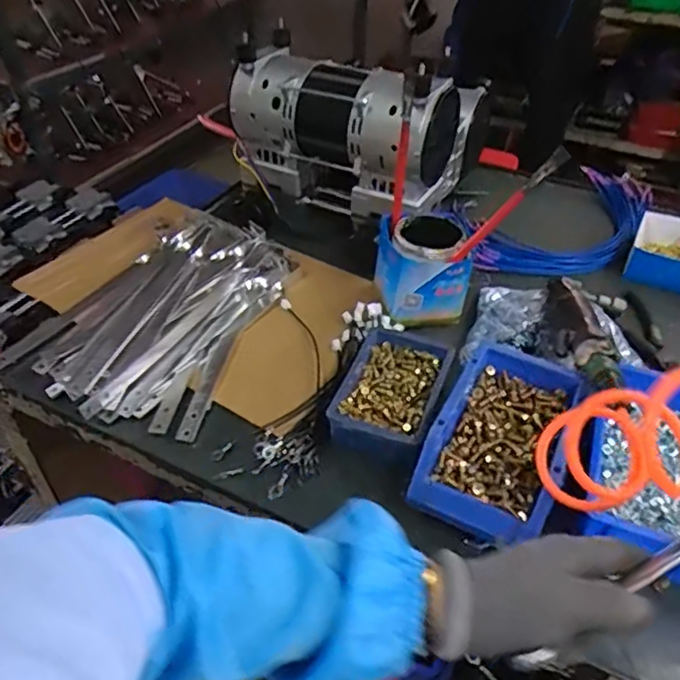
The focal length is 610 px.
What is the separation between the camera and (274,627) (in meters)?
0.355

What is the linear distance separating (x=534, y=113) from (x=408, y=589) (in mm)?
1762

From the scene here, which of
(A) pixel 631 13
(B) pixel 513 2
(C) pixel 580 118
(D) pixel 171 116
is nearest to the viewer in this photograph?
(B) pixel 513 2

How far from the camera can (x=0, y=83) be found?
6.278 feet

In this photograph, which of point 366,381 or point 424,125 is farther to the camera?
point 424,125

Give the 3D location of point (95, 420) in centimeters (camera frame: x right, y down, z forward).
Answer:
(-25.0, 8.2, 62.6)

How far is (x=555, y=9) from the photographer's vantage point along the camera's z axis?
1.576 meters

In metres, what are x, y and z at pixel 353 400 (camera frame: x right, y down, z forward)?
(0.013, 0.060, 0.613)

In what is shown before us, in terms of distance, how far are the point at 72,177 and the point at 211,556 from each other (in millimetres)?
2582

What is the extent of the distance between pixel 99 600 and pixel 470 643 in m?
0.217

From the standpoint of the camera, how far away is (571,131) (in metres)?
2.177

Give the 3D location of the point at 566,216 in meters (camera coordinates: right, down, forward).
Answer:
(0.375, -0.205, 1.015)

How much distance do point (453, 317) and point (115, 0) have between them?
203.0cm

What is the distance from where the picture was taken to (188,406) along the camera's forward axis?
2.131ft

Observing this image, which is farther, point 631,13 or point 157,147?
point 157,147

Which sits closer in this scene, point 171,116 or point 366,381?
point 366,381

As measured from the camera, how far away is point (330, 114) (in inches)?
33.04

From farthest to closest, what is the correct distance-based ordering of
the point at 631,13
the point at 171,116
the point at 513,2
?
the point at 171,116
the point at 631,13
the point at 513,2

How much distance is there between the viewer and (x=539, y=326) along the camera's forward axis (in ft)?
2.390

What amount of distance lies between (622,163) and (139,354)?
210.7 cm

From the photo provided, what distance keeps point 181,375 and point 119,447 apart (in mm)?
103

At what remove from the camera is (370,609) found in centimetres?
34.4

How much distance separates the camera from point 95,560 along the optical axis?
0.304 meters
